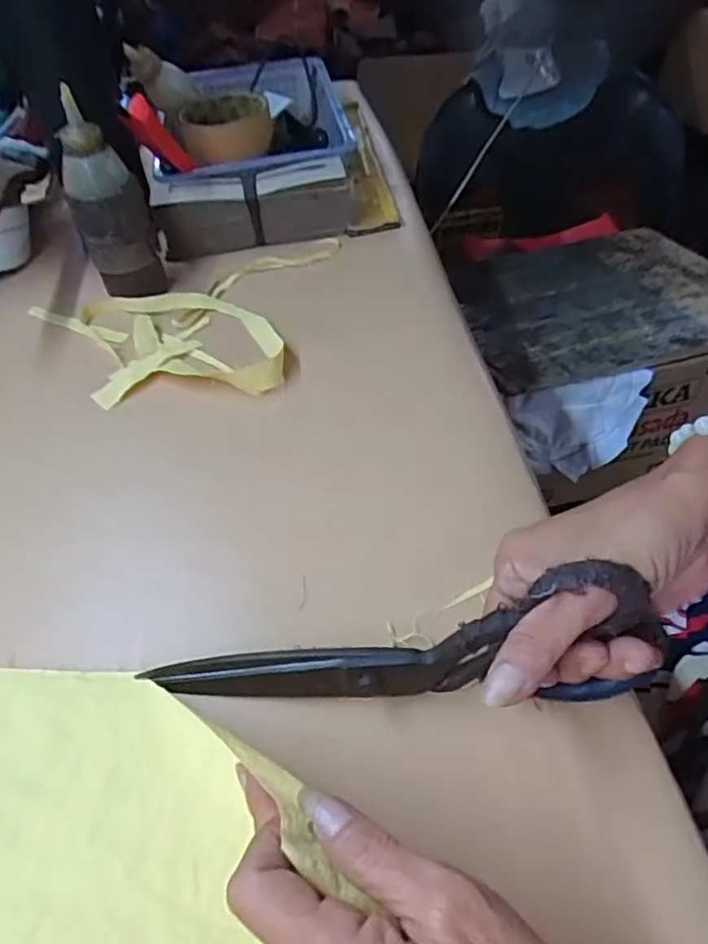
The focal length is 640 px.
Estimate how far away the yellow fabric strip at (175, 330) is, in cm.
47.4
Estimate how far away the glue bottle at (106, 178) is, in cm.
46.4
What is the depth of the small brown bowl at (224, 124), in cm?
57.9
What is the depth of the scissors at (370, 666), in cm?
27.7
